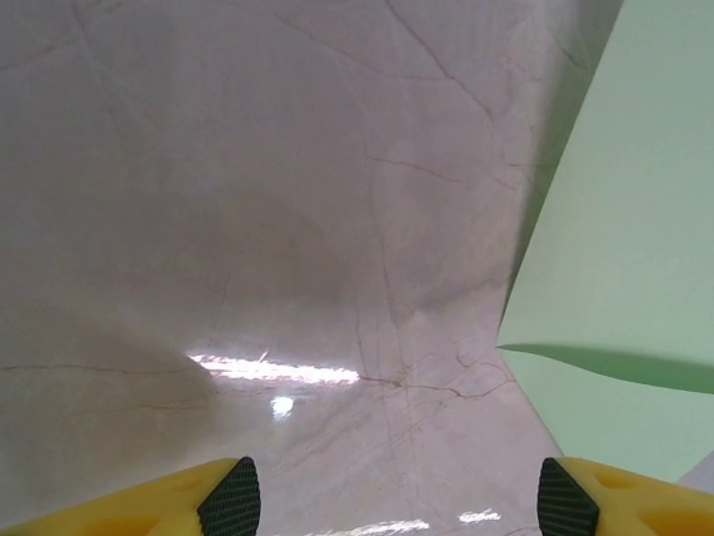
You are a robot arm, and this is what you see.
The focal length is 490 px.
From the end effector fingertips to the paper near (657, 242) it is 0.100 metres.
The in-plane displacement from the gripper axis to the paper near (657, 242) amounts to 0.074 metres to the right and 0.026 metres up.
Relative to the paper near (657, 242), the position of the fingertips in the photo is lower.
